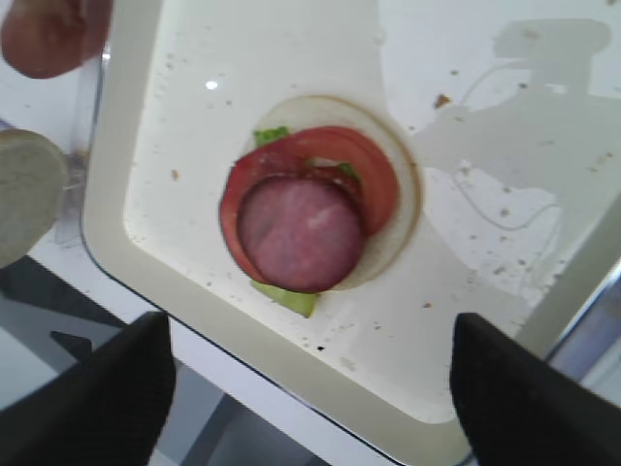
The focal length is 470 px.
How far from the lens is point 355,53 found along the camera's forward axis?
0.212 metres

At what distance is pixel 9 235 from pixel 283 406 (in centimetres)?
19.7

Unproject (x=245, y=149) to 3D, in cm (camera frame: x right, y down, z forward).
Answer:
(-3.3, -3.4, 23.3)

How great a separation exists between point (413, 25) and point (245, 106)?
0.301ft

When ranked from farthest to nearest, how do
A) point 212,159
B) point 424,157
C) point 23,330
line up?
point 23,330, point 212,159, point 424,157

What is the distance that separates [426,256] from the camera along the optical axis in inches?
8.91

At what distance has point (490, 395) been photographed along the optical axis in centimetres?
9.7

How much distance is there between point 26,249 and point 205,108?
15.5 centimetres

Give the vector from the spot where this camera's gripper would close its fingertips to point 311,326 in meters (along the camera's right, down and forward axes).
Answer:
(0.000, 0.029, 0.150)

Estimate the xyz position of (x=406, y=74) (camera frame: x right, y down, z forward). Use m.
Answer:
(0.040, -0.062, 0.205)

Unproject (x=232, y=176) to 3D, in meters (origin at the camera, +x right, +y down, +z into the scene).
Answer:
(-0.039, -0.020, 0.229)

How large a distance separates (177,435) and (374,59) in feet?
1.359

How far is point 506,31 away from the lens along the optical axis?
184 mm

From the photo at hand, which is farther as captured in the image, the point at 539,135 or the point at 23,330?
the point at 23,330

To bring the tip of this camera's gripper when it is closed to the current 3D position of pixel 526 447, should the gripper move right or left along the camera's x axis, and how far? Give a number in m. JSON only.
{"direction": "right", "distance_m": 0.037}

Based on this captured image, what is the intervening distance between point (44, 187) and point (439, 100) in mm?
238

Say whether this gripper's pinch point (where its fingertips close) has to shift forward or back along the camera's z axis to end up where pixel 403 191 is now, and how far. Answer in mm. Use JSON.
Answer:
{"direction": "forward", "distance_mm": 88}

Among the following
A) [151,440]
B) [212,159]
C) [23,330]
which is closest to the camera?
[151,440]

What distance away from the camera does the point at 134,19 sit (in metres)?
0.242

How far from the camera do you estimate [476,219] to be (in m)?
0.211

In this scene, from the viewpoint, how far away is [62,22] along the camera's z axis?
0.788 ft

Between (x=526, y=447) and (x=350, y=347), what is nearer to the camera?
(x=526, y=447)

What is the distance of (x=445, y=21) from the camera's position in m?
0.192

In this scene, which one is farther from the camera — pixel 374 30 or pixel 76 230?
pixel 76 230

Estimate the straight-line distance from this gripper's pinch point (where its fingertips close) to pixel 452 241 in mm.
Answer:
121

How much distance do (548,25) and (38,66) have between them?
0.236 meters

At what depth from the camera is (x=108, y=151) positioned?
0.272 meters
